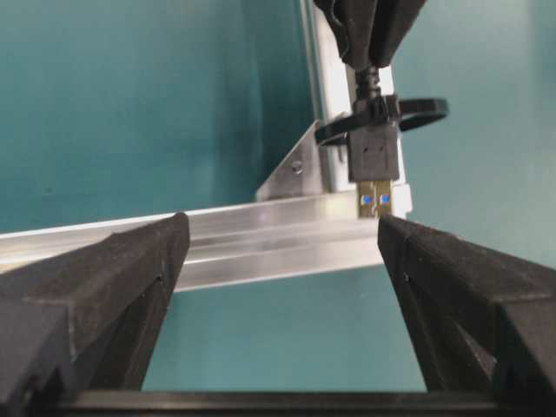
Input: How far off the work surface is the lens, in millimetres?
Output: ~238 mm
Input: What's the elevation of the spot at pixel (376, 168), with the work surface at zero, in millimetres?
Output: ~81 mm
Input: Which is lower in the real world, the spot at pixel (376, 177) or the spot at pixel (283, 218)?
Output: The spot at pixel (283, 218)
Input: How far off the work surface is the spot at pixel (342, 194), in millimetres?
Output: ~28 mm
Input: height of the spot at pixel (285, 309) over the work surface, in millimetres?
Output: ~0 mm
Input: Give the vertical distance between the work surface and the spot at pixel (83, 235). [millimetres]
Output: ~28 mm
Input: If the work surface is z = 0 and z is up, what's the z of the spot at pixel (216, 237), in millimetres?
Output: ~27 mm
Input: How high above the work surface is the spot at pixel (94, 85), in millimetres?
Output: ~0 mm
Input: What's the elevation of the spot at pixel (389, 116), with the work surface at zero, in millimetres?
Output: ~99 mm
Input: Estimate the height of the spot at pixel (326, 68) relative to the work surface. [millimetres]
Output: ~28 mm
